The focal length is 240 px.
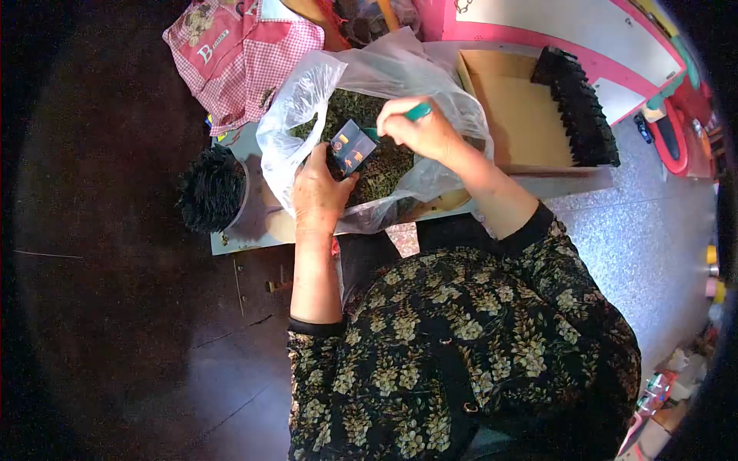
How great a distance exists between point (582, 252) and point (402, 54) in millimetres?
1294

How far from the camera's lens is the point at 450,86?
0.317m

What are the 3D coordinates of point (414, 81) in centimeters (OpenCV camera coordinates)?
(6.7, -25.2, 34.3)

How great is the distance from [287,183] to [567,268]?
383 mm

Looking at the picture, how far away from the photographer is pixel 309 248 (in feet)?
0.951

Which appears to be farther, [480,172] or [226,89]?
[226,89]

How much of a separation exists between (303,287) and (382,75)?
368mm

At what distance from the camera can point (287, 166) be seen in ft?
1.025

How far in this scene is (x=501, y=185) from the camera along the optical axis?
0.258 metres

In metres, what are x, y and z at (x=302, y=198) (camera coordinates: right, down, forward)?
(-0.097, -0.039, 0.300)

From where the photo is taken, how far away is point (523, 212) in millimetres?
252

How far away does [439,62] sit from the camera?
408mm

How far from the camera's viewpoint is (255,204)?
50.0cm

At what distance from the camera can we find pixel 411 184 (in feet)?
1.232

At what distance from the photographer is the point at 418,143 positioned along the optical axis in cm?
24.3

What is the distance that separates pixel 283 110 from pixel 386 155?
0.617ft

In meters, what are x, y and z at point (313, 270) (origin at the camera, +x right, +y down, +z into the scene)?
(-0.079, 0.054, 0.292)

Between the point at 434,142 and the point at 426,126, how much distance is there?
2.0 centimetres

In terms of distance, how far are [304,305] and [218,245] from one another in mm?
375
